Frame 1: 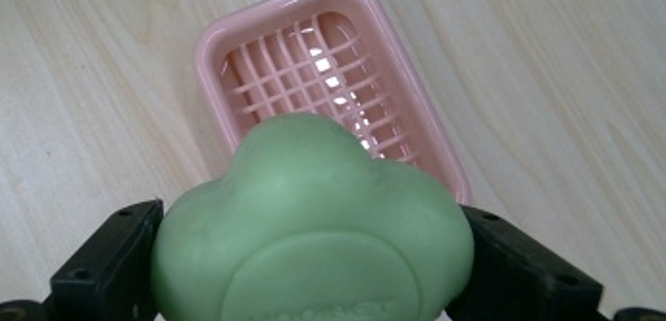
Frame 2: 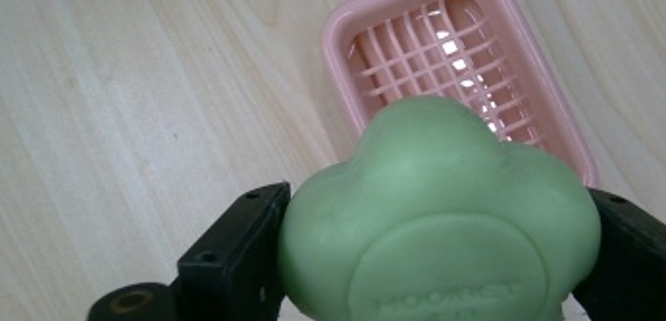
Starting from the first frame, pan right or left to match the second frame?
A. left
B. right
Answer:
A. left
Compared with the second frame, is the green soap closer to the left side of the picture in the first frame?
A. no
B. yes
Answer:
B. yes
